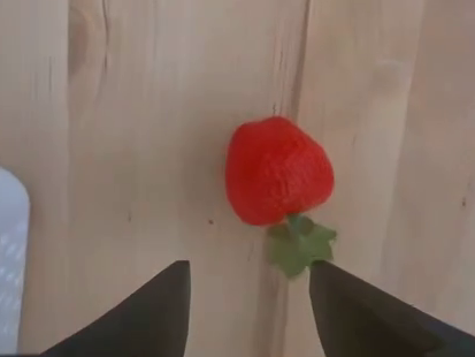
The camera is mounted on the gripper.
(1) Suppose you drive the end effector forward by 7 cm. Would you still come up short of the red strawberry at (x=278, y=172)? Yes or no?
Solution: No
